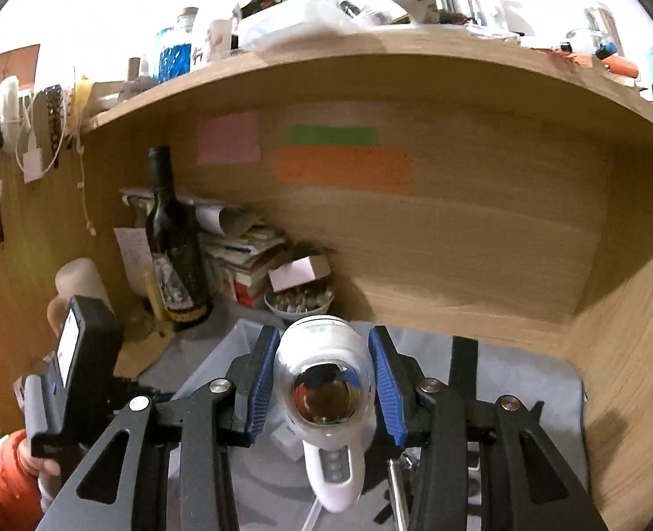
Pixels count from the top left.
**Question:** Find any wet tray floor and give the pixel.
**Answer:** No wet tray floor in this image.

**Question:** Depth of the surface at x=383, y=262 from the viewer in inches?
**Answer:** 16.3

**Question:** Give a pixel on any box, and its distance along the optical axis in inches.
**Answer:** x=212, y=359, 10.1 in

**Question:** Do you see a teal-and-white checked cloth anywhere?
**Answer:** No.

